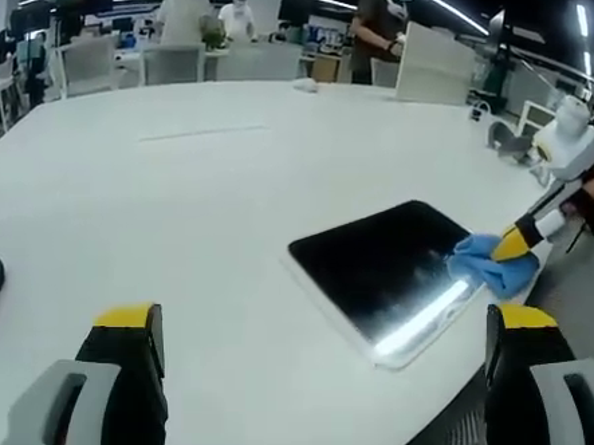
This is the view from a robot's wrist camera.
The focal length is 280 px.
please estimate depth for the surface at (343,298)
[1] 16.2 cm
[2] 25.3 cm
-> [2]
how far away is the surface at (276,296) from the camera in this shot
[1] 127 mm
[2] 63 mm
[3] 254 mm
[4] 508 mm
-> [3]
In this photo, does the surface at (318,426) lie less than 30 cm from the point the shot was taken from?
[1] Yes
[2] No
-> [1]
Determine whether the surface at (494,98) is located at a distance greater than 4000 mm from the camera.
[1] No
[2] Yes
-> [1]
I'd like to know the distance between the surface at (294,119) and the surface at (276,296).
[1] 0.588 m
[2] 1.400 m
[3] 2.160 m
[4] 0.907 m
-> [1]
